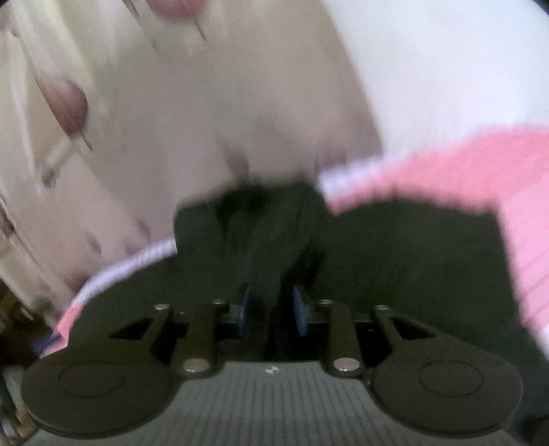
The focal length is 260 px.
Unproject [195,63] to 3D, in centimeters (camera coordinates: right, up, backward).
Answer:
(-11.2, 23.4, -28.5)

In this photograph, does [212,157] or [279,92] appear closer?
[279,92]

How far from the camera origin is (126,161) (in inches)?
15.80

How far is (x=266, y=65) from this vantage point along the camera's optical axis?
0.300 m

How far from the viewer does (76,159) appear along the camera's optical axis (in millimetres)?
437

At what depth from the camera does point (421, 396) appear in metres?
0.040

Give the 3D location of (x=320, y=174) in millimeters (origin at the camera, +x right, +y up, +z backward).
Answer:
(73, 96, -409)

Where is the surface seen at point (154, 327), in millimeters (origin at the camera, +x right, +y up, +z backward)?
(-39, -30, -72)

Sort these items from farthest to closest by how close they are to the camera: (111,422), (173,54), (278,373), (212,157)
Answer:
(212,157)
(173,54)
(278,373)
(111,422)

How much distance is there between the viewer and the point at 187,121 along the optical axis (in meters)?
0.371

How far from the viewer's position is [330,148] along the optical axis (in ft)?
1.262

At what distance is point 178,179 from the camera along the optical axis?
0.441m

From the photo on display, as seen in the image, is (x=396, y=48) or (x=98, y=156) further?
(x=98, y=156)

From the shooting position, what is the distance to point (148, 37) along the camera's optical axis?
28.1 cm

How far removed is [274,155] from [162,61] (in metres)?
0.248

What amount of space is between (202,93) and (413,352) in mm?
385

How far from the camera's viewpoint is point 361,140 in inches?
14.74

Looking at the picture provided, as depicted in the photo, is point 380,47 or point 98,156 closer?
point 380,47

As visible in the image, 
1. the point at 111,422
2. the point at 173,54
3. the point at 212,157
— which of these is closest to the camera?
the point at 111,422

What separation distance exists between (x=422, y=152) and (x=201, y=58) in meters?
0.343

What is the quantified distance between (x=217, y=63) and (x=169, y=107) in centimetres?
11.9

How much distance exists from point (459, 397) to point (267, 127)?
1.263ft

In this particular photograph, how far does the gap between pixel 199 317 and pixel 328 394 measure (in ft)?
0.168
